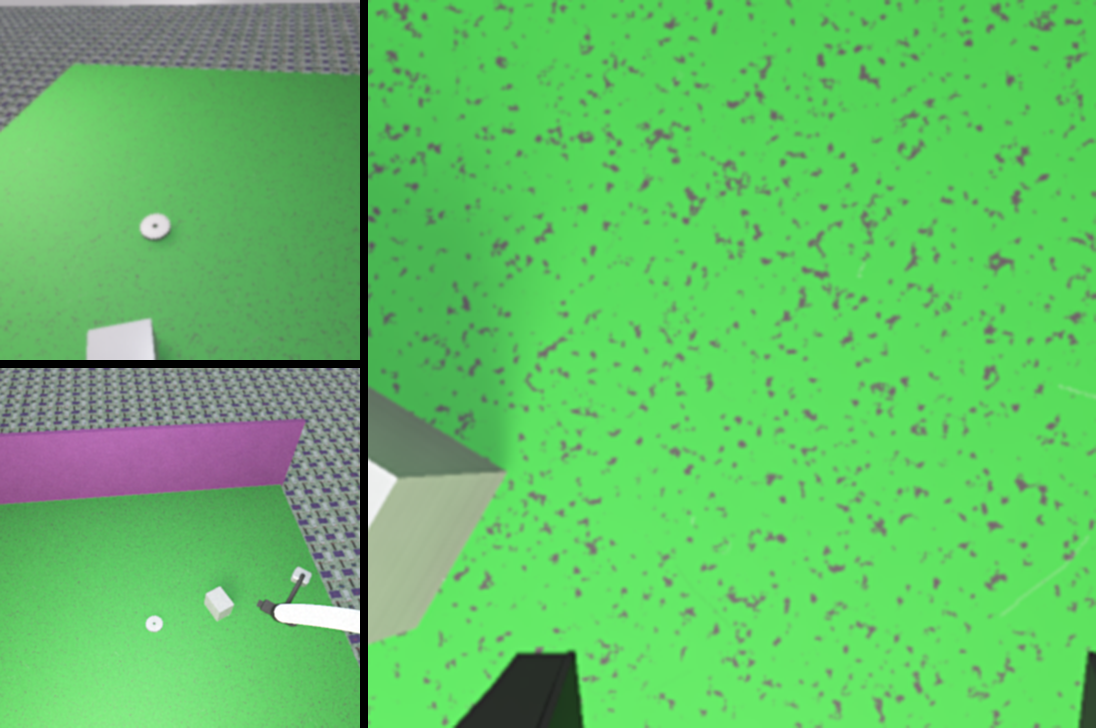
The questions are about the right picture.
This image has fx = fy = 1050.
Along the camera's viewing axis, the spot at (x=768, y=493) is 323 mm out.
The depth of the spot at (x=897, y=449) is 316 mm.
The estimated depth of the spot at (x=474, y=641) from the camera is 339 mm.
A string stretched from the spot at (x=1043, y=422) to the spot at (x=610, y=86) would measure 173 mm.
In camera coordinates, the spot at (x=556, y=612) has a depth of 334 mm.
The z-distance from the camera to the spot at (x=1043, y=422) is 308 mm.
